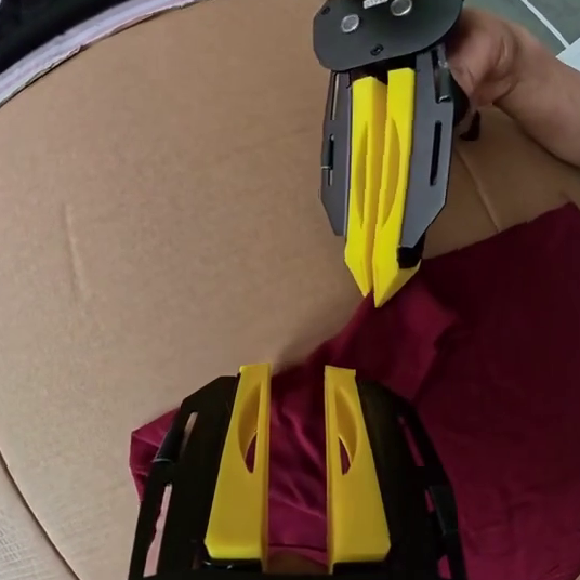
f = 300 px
**Question:** How far into the scene is pixel <282, 475>, counting from the camera? In m, please. Roughly is fine. Just the number.
**Answer:** 0.24

**Question:** Estimate how far from the lens pixel <188, 194> is. In m, please. Roughly is fine. Just the number.
**Answer:** 0.29

**Question:** From this vantage point, how far off is pixel <35, 278>? In m, please. Roughly is fine. Just the number.
**Answer:** 0.26

**Question:** Please tell me the depth of pixel <235, 266> as seen from the camera. In m, please. Roughly is fine. Just the number.
**Answer:** 0.28

**Question:** how far is pixel <188, 194> from pixel <113, 329> in real life
In m, please. Roughly is fine. Just the number.
**Answer:** 0.15

**Question:** Distance from camera to pixel <486, 323>: does it exceed 0.13 m? Answer yes or no.
**Answer:** yes

